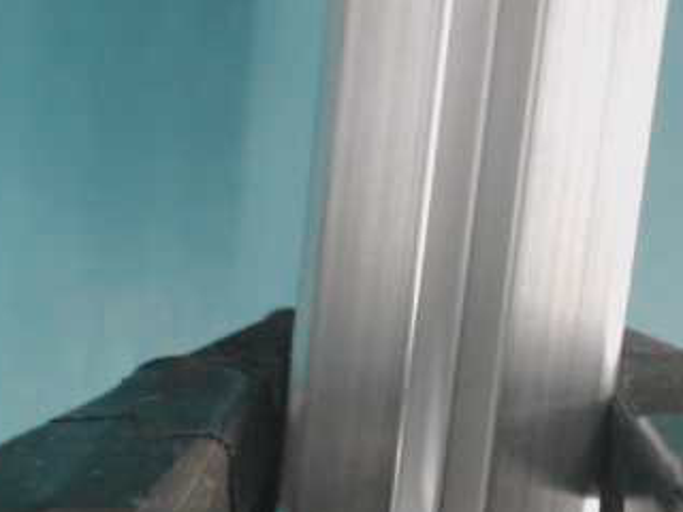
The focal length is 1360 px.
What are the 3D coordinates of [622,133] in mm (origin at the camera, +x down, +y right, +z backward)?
(-11, 25, -120)

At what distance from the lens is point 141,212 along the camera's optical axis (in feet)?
0.96

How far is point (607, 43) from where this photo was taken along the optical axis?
0.12 meters

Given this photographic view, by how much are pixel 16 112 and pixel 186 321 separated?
0.06 meters

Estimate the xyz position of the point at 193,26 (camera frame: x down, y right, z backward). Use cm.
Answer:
(-4.8, -3.1, -28.5)

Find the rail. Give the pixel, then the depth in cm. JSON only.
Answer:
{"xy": [481, 263], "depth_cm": 12.1}

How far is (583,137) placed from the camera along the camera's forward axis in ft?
0.39

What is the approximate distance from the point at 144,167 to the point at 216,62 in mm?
27

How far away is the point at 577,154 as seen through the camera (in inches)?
4.70

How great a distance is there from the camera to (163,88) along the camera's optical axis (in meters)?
0.29

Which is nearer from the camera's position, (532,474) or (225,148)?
(532,474)

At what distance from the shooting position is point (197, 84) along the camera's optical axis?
28.8 centimetres

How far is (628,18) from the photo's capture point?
11.9 centimetres

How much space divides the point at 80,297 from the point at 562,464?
19.2cm

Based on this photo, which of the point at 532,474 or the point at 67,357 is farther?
the point at 67,357

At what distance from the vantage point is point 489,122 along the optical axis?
0.392ft

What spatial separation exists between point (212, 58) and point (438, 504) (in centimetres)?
17.8
